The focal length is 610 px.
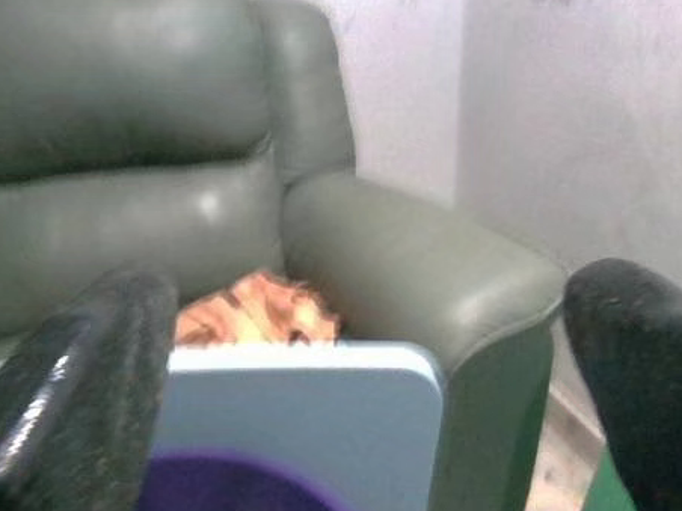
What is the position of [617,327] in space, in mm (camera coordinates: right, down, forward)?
(38, 10, 85)

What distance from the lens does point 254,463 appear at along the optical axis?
43.0cm

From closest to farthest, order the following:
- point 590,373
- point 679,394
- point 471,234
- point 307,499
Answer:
1. point 679,394
2. point 590,373
3. point 307,499
4. point 471,234

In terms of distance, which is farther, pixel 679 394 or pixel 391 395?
pixel 391 395

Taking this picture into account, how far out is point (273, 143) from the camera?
1.129m

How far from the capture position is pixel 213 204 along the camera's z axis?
1049mm

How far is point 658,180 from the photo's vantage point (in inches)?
38.05

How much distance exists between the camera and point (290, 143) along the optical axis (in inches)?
44.66

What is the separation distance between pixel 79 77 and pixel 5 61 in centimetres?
11.0

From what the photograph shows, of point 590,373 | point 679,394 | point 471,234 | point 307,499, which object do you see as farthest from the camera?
point 471,234

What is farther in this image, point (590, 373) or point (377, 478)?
point (377, 478)

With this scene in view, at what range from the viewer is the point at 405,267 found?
83.2cm

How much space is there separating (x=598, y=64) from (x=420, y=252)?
51.2 centimetres

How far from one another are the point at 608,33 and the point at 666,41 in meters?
0.121

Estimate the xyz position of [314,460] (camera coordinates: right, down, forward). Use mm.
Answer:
(-21, 161, 482)

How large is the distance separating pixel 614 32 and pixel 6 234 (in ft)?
3.408

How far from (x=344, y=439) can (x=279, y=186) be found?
2.333ft

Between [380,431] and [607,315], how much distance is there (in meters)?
0.411

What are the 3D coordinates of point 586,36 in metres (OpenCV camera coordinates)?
(0.429, -0.384, 1.074)

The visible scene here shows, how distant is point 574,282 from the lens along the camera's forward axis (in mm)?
100

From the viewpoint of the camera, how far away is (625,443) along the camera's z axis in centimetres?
8.4

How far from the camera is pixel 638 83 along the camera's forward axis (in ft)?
3.204

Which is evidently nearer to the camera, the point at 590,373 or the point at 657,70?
the point at 590,373
